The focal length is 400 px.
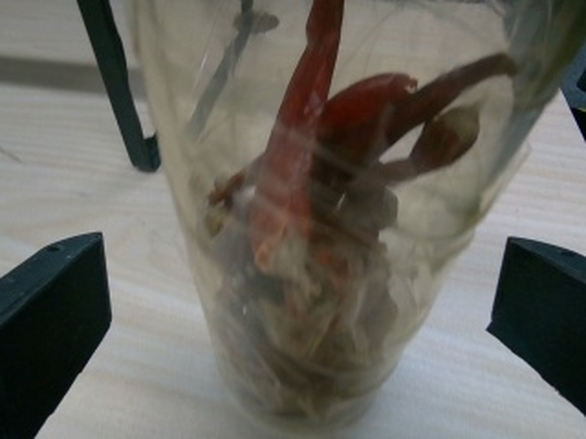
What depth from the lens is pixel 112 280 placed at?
6.92 inches

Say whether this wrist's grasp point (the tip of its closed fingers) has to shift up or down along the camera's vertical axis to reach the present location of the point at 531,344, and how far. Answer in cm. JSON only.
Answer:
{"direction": "down", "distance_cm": 1.9}

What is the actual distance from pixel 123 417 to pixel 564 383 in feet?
0.44

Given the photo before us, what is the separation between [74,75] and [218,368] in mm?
267

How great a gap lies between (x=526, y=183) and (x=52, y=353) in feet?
0.78

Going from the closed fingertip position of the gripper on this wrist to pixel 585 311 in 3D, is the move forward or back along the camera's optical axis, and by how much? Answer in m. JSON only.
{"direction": "back", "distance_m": 0.039}

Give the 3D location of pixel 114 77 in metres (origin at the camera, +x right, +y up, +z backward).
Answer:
(-0.083, 0.066, -0.177)

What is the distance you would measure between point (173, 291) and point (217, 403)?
53 millimetres

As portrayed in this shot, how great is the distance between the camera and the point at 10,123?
0.26 meters

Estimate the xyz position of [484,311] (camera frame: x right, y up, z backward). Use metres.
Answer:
(0.080, -0.039, -0.172)

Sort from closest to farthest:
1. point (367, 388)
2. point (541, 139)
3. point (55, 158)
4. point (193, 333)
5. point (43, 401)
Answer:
1. point (43, 401)
2. point (367, 388)
3. point (193, 333)
4. point (55, 158)
5. point (541, 139)

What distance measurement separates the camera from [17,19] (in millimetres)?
369

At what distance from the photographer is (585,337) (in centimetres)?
7.4

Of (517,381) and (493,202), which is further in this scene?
(493,202)

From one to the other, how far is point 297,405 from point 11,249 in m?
0.16

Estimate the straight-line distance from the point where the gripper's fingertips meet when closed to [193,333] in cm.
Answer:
7.5

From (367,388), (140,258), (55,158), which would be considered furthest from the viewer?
(55,158)

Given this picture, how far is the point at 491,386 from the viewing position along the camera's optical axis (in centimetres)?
15.2

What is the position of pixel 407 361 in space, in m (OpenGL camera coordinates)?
(0.044, -0.055, -0.157)

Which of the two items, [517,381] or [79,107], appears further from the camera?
[79,107]

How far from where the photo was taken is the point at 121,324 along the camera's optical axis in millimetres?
161

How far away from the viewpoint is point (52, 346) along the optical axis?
65 mm

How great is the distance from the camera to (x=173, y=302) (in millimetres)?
169

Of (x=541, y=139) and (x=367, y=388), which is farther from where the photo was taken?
(x=541, y=139)

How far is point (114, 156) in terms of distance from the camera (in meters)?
0.23

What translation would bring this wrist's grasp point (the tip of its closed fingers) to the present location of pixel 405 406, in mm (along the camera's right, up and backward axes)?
(40, -61, -33)

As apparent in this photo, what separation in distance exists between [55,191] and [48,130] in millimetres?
63
